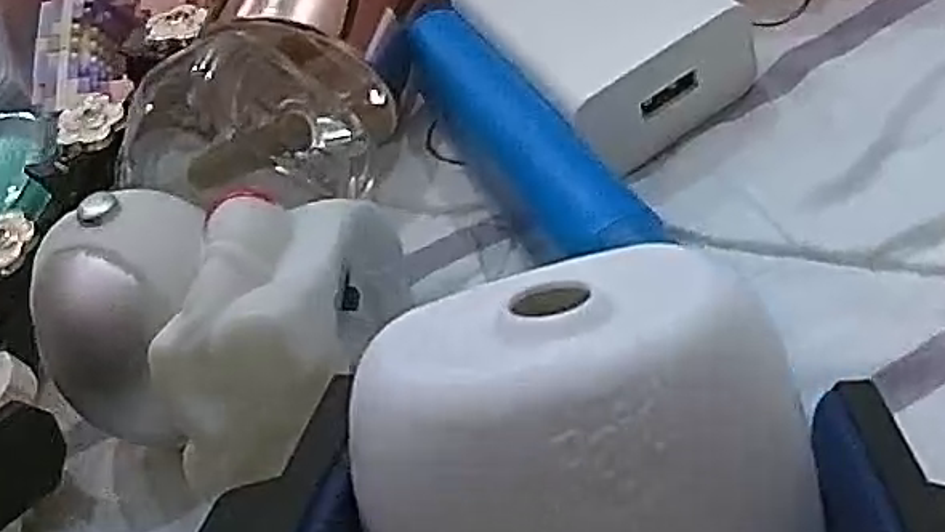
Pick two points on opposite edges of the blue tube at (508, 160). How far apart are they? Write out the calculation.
Real size: about 1.8 cm
Edges: (483, 185), (557, 114)
Size in pixels = sqrt((557 - 483)^2 + (185 - 114)^2) = 103 px
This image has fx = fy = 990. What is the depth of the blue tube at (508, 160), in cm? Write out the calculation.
Distance from the camera = focal length * real size / size in pixels = 990 * 1.8 / 103 = 17.3 cm
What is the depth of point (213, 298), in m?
0.133
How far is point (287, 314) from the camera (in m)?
0.133
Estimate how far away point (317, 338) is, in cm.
13.6
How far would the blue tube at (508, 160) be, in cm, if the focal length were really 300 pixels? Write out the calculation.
Distance from the camera = focal length * real size / size in pixels = 300 * 1.8 / 103 = 5.2 cm
